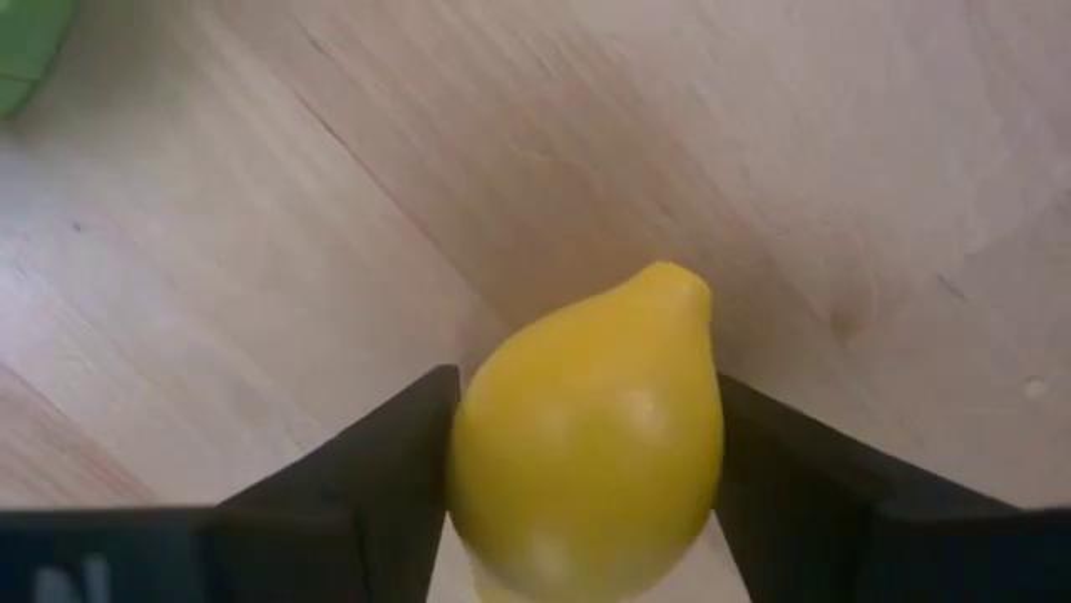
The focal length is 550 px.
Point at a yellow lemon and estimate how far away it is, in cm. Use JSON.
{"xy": [586, 441], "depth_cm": 7.8}
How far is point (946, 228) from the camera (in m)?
0.10
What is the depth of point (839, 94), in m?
0.09
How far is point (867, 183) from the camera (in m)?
0.09
